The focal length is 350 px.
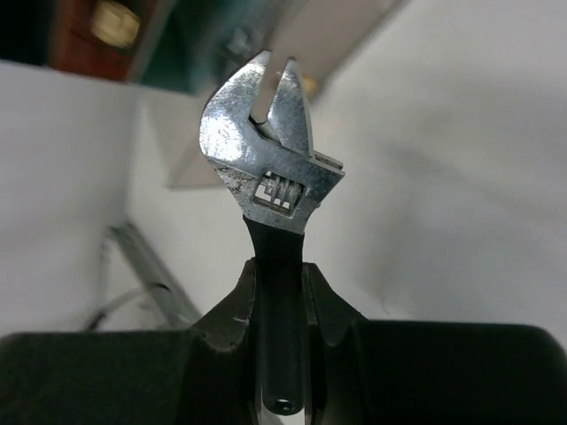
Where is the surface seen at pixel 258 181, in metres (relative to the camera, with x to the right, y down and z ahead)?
(-0.010, -0.011, 0.120)

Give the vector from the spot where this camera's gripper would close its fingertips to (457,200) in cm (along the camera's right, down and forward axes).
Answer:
(10.6, -3.2, 6.4)

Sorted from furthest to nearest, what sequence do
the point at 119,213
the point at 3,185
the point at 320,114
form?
the point at 119,213 → the point at 3,185 → the point at 320,114

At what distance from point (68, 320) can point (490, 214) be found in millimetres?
942

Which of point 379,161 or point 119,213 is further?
point 119,213

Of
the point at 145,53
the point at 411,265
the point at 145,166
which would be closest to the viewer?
the point at 411,265

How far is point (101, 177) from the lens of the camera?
0.716 metres

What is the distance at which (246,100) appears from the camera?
109 mm

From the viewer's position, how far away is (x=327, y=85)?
0.928 ft

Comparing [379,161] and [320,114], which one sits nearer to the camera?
[379,161]

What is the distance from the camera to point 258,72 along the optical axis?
105mm

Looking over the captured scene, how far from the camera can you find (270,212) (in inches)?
4.98

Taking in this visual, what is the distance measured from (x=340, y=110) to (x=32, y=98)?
57.7 cm

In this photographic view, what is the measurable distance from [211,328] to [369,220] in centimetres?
19.9

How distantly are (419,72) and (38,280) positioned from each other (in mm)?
837

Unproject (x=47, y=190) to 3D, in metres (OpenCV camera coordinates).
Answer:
(-0.463, -0.047, 0.664)

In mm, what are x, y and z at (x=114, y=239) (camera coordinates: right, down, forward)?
(-352, 50, 705)

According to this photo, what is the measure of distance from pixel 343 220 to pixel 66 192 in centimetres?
63.7

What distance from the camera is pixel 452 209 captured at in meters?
0.216

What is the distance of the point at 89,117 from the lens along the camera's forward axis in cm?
64.9

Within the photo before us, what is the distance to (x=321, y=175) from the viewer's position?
11.9 centimetres

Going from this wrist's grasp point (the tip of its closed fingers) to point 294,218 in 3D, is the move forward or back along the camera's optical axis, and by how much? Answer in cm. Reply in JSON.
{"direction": "back", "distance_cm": 2.1}

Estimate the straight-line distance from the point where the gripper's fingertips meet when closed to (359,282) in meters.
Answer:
0.138

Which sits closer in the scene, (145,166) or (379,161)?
(379,161)

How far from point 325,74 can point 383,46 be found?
0.176 feet

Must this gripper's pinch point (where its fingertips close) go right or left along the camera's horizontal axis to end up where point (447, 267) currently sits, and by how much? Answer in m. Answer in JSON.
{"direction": "right", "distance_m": 0.103}

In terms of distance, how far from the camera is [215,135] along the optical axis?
11.3cm
